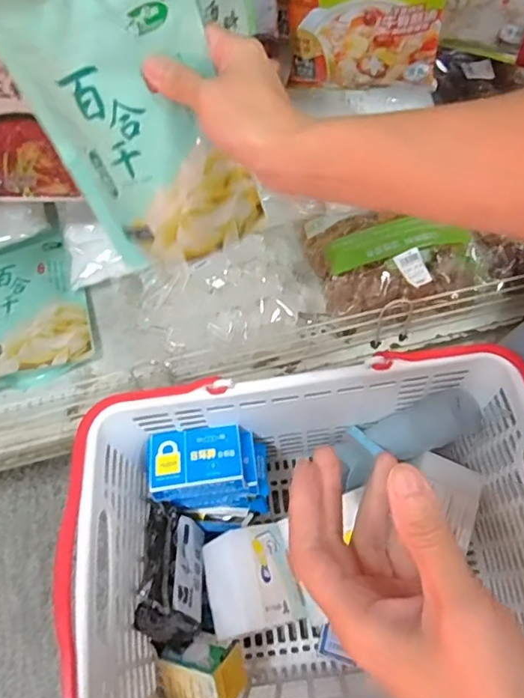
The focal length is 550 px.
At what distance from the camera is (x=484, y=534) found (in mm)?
634

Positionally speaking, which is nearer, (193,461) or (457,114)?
(457,114)

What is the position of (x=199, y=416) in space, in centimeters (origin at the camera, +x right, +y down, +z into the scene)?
(-6.4, 6.8, 57.5)

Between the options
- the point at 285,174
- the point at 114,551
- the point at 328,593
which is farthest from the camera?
the point at 114,551

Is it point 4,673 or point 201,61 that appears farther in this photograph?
point 4,673

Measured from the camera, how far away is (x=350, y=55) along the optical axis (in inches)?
20.03

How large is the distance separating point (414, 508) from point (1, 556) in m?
0.645

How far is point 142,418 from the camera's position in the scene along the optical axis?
57.1 centimetres

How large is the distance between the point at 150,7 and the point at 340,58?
0.242 m

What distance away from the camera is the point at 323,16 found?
0.479 meters

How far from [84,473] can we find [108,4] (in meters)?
0.387

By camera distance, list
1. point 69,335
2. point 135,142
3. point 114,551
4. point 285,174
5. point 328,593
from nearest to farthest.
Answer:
point 328,593 < point 285,174 < point 135,142 < point 114,551 < point 69,335

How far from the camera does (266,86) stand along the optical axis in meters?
0.320

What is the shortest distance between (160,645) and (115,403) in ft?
0.836

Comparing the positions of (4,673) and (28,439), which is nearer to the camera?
(28,439)

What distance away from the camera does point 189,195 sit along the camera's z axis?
415 millimetres

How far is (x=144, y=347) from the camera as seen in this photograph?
631 millimetres

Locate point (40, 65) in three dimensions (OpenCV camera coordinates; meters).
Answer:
(-0.147, -0.188, 0.352)

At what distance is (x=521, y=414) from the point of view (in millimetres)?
525

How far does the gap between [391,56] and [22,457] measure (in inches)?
22.22

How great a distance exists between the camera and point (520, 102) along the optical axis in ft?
0.856

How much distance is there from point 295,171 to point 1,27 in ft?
0.688

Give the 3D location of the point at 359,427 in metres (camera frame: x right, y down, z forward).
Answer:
(0.115, 0.090, 0.652)
